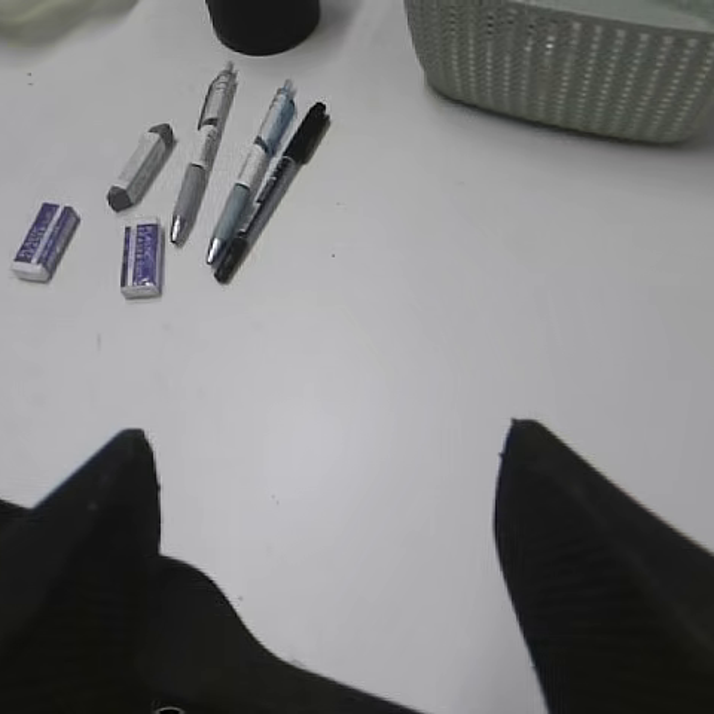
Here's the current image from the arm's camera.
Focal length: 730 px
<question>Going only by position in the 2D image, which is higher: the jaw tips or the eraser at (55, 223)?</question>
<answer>The eraser at (55, 223)</answer>
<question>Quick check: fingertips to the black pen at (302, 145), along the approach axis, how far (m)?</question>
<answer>0.358 meters</answer>
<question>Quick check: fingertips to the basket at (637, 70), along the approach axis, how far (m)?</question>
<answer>0.294 meters</answer>
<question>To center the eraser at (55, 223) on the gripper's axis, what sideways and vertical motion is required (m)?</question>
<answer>Left: 0.157 meters and down: 0.049 meters</answer>
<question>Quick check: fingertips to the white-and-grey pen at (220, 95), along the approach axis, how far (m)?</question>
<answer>0.399 meters</answer>
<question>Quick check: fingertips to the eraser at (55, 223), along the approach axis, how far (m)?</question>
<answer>0.326 meters</answer>
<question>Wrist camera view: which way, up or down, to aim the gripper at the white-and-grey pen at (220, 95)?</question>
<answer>Up</answer>
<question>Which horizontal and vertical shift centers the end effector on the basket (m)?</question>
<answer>Right: 0.163 meters and up: 0.038 meters</answer>
